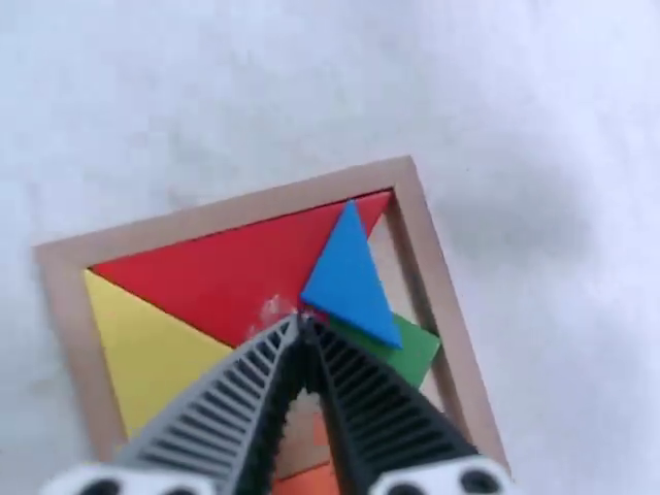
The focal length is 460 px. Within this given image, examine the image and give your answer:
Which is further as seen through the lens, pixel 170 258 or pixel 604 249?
pixel 604 249

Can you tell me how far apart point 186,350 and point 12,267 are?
56mm

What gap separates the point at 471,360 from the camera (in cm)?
14.8

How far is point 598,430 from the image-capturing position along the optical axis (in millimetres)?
160

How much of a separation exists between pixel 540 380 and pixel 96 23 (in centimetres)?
18.5

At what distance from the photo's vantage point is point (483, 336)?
15.8cm

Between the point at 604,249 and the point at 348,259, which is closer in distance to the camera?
the point at 348,259

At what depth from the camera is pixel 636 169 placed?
0.174 meters

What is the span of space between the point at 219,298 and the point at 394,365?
56 mm

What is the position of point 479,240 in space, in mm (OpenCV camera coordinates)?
(51, -3, 161)

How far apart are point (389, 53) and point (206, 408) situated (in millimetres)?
130

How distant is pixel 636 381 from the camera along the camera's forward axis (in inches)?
6.48

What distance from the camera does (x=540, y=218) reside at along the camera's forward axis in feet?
0.543

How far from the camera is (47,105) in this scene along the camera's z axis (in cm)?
14.1

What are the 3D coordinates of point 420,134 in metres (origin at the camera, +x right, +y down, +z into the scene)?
(0.031, -0.039, 0.161)

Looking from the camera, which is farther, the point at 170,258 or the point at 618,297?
the point at 618,297

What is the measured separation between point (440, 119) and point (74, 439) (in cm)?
15.2

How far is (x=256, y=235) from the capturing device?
13.9 centimetres

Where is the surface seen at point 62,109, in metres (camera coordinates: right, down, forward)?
(-0.081, -0.042, 0.142)

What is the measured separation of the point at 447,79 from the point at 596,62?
61 millimetres

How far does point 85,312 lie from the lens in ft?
0.426
